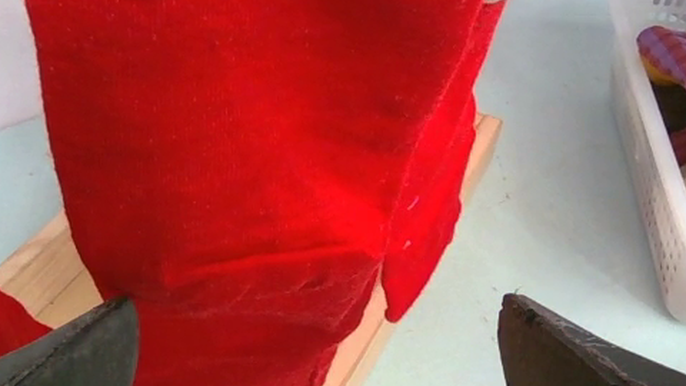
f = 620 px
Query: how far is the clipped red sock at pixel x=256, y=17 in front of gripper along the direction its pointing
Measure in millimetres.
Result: 11
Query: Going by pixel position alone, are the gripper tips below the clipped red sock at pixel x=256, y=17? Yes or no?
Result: Yes.
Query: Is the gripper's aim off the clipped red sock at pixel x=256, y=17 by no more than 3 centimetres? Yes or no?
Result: No.
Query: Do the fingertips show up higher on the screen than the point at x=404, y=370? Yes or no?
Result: Yes.
